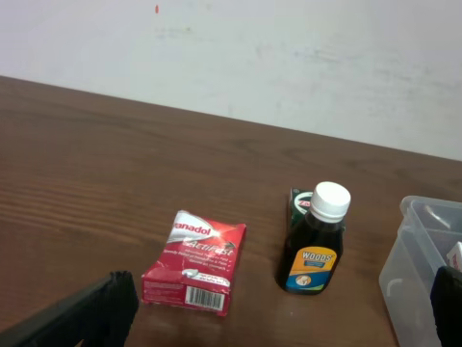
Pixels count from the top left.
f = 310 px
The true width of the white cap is 2.8 centimetres.
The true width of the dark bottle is 4.6 centimetres.
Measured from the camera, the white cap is 24.5 centimetres away.
